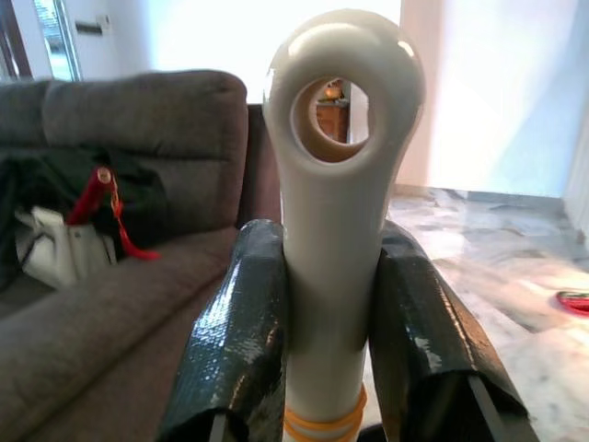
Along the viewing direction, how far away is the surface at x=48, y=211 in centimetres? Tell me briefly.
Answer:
Roughly 84.9 cm from the viewpoint.
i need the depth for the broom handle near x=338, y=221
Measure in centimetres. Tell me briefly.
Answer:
Close to 6.7 cm.
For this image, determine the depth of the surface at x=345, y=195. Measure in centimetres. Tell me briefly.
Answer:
It's roughly 6.5 cm from the lens.
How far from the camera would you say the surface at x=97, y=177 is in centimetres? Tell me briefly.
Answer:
About 68.2 cm.
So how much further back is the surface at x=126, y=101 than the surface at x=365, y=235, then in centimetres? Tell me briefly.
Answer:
My estimate is 86.7 cm.
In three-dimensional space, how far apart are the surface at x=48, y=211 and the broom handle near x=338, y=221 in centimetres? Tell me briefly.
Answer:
I get 97.4 cm.
